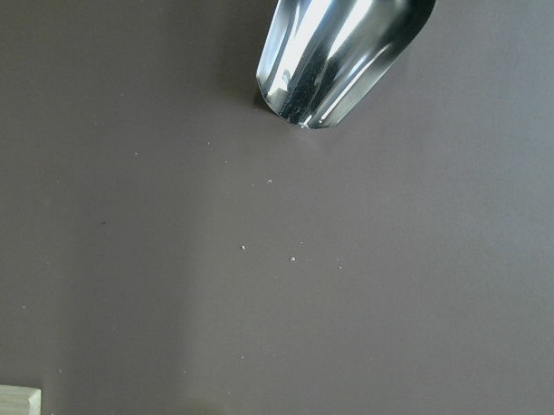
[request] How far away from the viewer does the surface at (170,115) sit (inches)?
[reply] about 12.2in
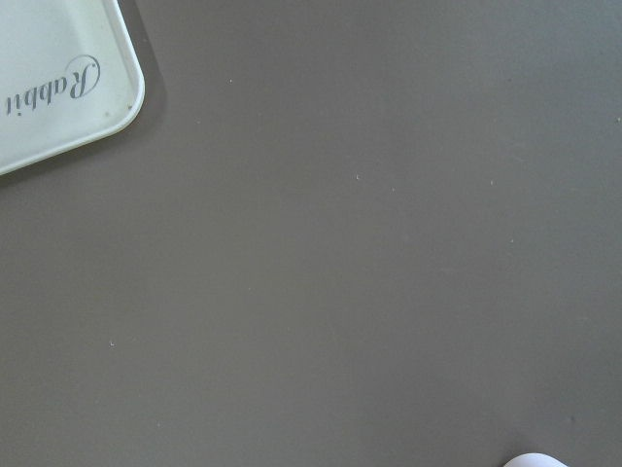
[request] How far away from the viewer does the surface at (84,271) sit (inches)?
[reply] about 12.7in
